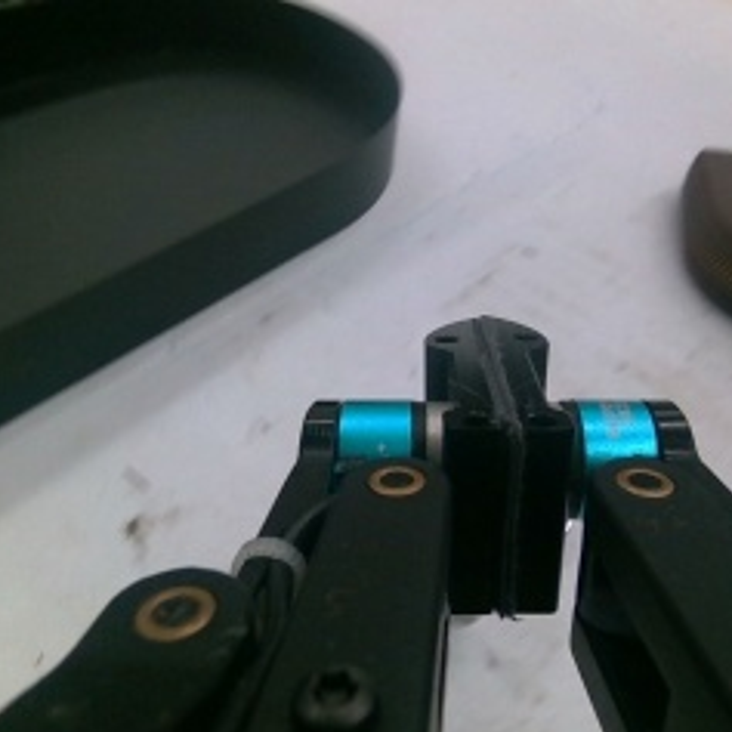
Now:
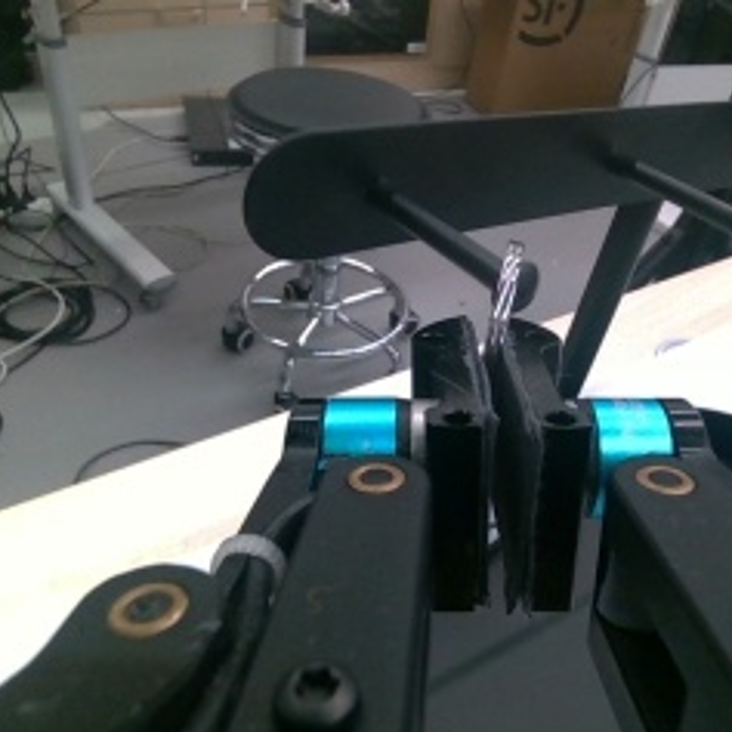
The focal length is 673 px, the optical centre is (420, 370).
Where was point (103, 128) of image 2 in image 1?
out of view
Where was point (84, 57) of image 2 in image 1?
out of view
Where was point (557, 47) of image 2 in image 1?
out of view
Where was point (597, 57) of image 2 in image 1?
out of view
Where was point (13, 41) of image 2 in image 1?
out of view
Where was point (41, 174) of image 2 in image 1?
out of view
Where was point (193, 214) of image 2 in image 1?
out of view
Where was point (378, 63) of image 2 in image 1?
out of view
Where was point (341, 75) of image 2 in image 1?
out of view
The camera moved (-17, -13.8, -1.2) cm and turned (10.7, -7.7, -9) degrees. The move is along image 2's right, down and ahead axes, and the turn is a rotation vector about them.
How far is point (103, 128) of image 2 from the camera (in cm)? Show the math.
In image 1: out of view, so can't triangulate
Estimated depth ~ 206.9 cm
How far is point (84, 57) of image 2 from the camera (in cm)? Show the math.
In image 1: out of view, so can't triangulate
Estimated depth ~ 141.4 cm
